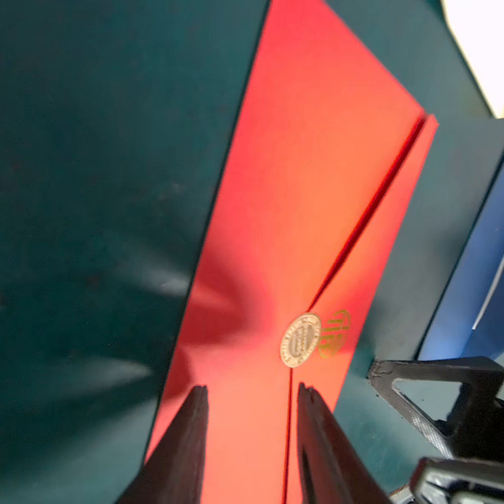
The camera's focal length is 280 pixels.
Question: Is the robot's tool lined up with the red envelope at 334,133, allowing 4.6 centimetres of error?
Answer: No.

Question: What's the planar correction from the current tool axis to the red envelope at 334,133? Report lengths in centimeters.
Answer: 3.0 centimetres to the right; 7.4 centimetres up.

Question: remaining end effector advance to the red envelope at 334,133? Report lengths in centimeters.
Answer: ~5.2 centimetres.

